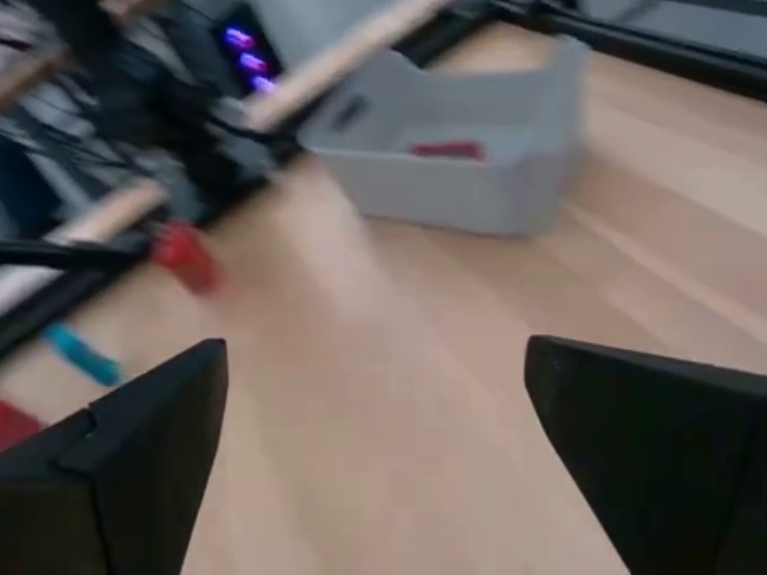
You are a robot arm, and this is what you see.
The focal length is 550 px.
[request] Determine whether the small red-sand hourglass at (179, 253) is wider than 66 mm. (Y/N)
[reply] N.
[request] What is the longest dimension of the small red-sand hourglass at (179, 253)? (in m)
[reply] Around 0.072 m.
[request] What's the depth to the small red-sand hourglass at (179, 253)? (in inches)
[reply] Around 19.4 in.
